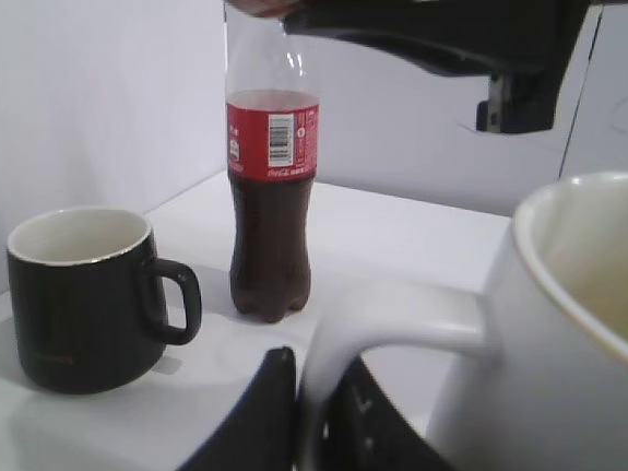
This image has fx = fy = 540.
A string stretched from the dark grey mug at pixel (x=86, y=296) to the cola bottle at pixel (x=272, y=209) would measure 5.1 inches.
The width of the dark grey mug is 4.2 inches.
The camera sees the dark grey mug at a depth of 11.8 inches.
